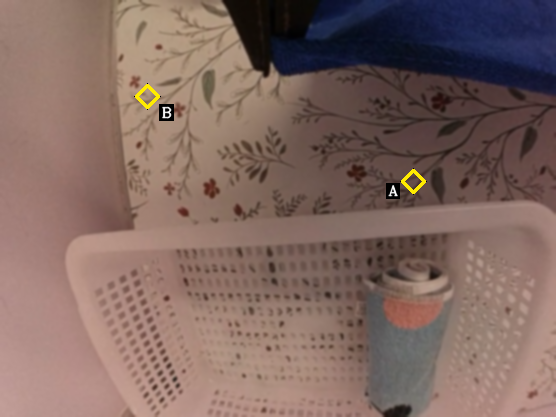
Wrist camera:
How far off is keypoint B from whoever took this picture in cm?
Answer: 25.3
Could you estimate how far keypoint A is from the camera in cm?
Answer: 22.0
